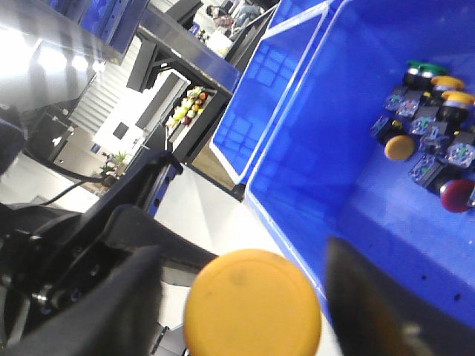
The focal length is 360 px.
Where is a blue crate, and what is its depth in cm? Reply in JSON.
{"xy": [323, 181], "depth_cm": 57.2}
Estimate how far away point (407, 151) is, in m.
0.496
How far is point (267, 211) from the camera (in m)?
0.458
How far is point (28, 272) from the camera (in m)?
0.167
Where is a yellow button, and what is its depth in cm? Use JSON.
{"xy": [253, 305], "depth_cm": 9.9}
